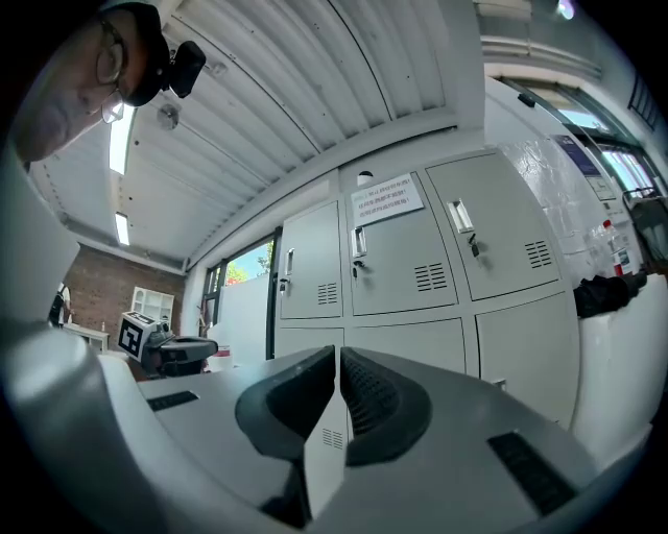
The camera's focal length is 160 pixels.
- Along the viewing direction, how far away is the lockers near (402, 261)?
- 39.9 centimeters
- Tell me if the spot at pixel (255, 292) is beyond 100 centimeters from the camera. Yes or no?
- yes
- Depth of the spot at pixel (469, 255) from the viewer?
- 31.6 centimeters
